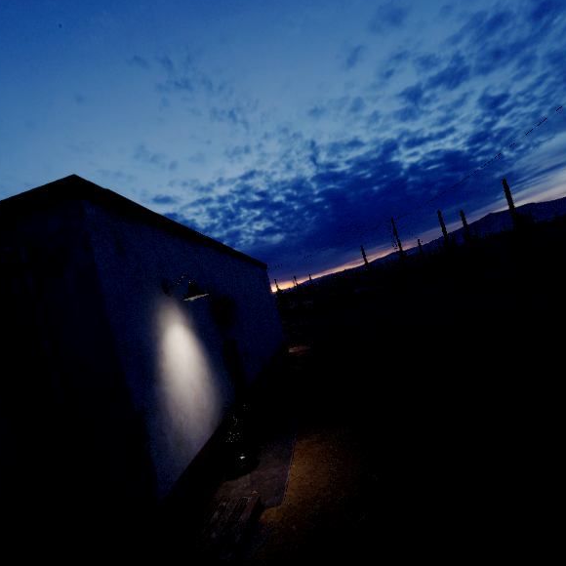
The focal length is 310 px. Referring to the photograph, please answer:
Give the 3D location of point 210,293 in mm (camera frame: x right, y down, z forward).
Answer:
(-1808, 255, 7727)

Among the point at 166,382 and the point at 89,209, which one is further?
the point at 166,382

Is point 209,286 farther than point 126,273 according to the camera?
Yes

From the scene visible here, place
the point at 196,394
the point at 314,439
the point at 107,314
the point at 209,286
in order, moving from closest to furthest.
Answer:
the point at 107,314 → the point at 196,394 → the point at 314,439 → the point at 209,286

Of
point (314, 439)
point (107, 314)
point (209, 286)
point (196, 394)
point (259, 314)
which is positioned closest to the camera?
point (107, 314)

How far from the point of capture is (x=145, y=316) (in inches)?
186

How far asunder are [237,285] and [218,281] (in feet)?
6.27

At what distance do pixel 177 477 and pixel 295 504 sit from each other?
1.72 meters

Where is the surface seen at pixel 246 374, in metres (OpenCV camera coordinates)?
(-1.04, 2.57, 8.69)

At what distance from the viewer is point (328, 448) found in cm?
569

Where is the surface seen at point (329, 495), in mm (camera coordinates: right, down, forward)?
(657, 3023, 4350)

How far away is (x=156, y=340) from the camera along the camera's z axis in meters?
4.83

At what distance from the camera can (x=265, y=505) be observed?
14.7ft

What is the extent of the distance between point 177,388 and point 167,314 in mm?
1259

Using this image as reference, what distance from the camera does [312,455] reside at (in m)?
5.59

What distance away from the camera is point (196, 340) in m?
6.21

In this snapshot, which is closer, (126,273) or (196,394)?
(126,273)

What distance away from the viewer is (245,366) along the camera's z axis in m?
8.81

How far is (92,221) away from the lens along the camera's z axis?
4165 millimetres

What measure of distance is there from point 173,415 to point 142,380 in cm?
85

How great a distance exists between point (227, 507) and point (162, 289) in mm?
3575

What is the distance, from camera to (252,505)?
4.33 meters

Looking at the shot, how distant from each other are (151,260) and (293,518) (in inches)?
177
